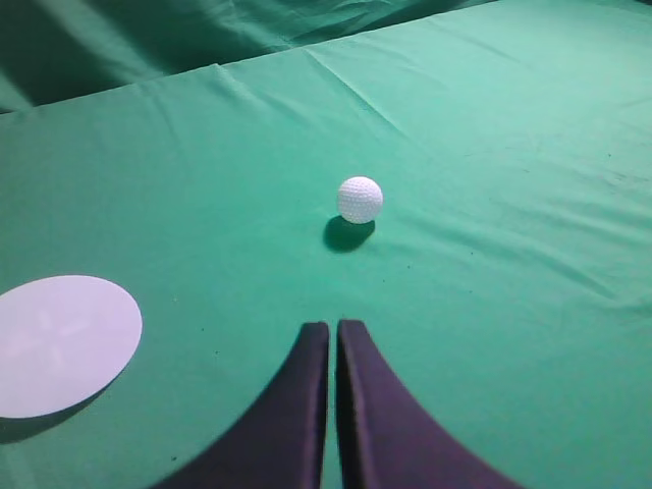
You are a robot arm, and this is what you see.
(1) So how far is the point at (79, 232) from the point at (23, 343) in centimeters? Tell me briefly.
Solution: Roughly 12.7 cm in a straight line.
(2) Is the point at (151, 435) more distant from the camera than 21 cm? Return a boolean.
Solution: true
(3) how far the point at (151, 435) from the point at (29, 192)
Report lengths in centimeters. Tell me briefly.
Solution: That's roughly 31.8 cm.
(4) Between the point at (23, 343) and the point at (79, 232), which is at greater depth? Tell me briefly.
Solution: It's the point at (79, 232).
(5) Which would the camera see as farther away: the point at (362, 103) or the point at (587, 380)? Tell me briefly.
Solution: The point at (362, 103) sits farther back.
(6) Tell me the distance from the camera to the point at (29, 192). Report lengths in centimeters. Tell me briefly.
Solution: Its depth is about 50.1 cm.
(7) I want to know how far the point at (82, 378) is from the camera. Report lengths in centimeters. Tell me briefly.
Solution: Somewhere near 32.8 cm.
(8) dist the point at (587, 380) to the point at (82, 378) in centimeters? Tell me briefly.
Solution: The distance is about 32.1 cm.
